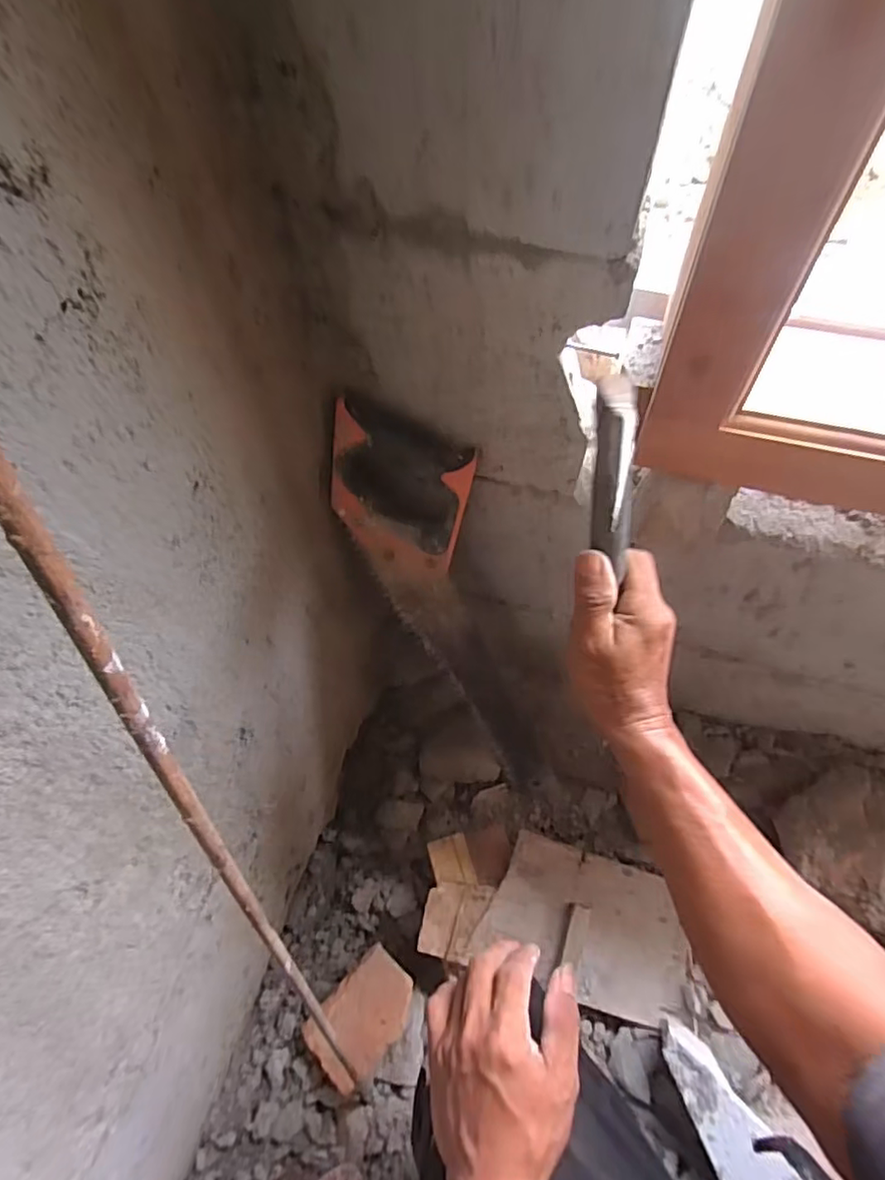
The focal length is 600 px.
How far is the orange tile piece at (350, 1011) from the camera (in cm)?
61.3
